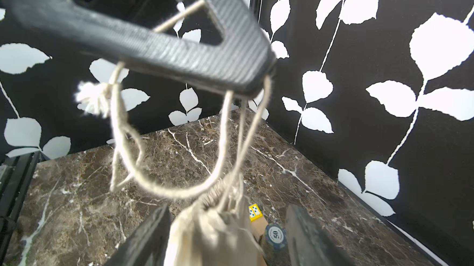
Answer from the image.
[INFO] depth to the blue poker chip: 12.6 inches
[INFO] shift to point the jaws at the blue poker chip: right: 3.3 inches, then down: 9.4 inches
